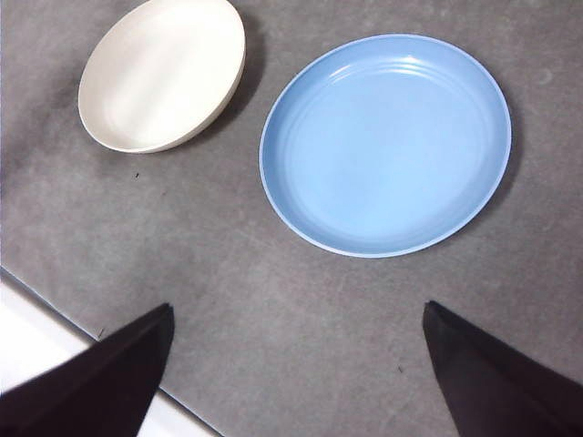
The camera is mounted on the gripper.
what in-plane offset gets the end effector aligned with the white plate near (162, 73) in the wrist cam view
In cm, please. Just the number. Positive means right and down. (-15.1, -5.6)
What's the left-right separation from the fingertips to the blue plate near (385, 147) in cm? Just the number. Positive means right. 7.4
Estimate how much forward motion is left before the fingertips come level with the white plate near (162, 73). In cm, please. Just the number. 38.1
